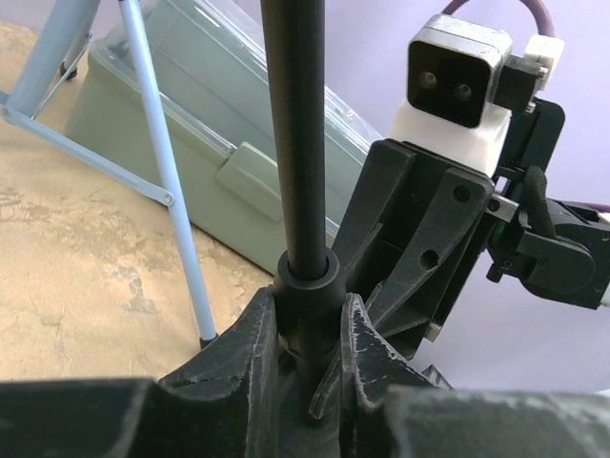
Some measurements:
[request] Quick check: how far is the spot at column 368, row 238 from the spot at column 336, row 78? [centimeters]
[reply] 59.0 cm.
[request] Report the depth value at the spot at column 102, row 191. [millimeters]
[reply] 457 mm.
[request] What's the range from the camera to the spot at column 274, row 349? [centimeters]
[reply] 9.0 cm.
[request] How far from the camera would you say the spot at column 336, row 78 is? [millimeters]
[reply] 719 mm.
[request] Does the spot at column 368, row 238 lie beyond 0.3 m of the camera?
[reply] No.
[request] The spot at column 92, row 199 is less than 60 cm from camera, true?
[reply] Yes.
